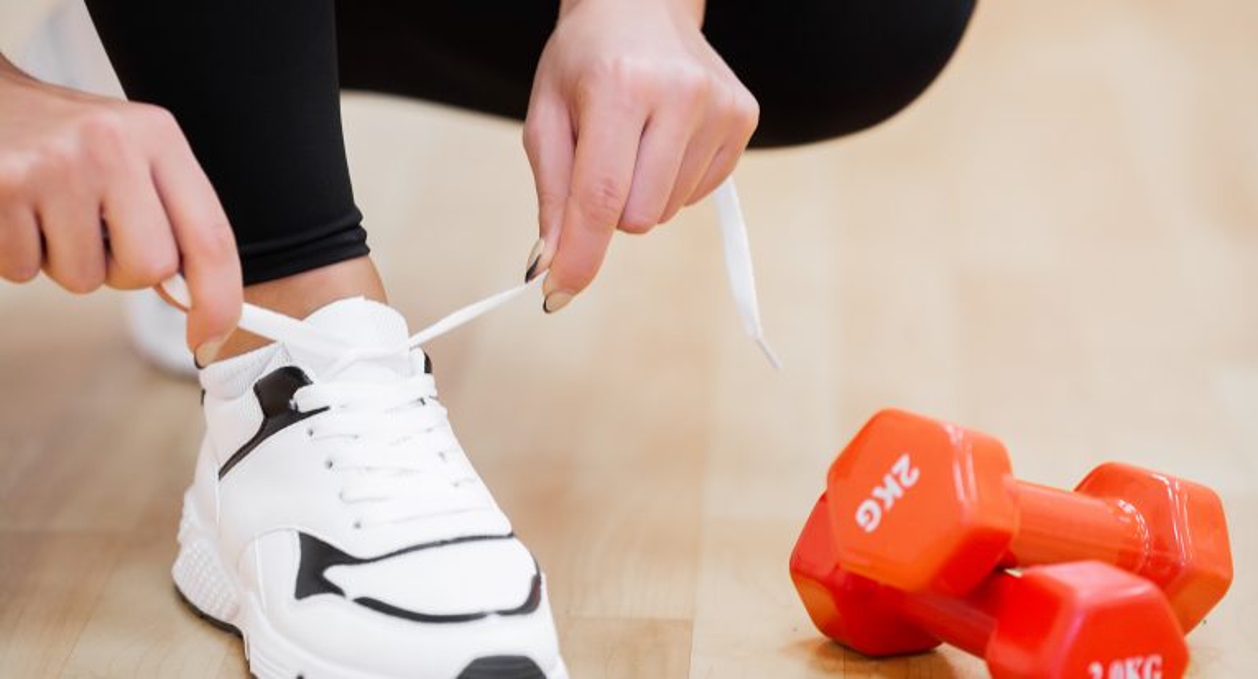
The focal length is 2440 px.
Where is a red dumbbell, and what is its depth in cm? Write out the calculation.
Position in the image: (1012, 521)
Edge pixels: (827, 485), (1229, 548)
Apparent size = sqrt((1229 - 827)^2 + (548 - 485)^2) = 407 px
Physical size ≈ 17.0 cm
Distance = focal length * physical size / apparent size = 2440 * 17.0 / 407 = 101.9 cm
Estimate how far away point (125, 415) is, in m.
1.397
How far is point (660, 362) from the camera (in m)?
1.500
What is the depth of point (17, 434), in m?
1.360
